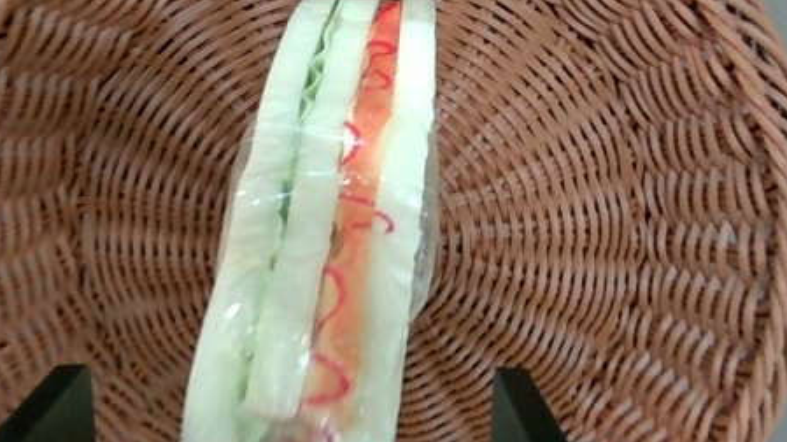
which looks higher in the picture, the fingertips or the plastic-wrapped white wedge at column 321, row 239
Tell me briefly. The plastic-wrapped white wedge at column 321, row 239 is higher in the picture.
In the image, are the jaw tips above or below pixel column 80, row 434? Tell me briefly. In the image, the jaw tips are above pixel column 80, row 434.
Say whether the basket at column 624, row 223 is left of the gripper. Nope
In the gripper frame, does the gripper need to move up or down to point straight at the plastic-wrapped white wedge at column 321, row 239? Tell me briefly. Shift up.
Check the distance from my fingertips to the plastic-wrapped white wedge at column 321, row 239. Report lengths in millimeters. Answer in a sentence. The Euclidean distance from the gripper fingertips to the plastic-wrapped white wedge at column 321, row 239 is 34 millimeters.
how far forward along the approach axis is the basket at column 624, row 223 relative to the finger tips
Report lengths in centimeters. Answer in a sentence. Looking down the gripper's axis, the fingertips are behind the basket at column 624, row 223 by 9 centimeters.
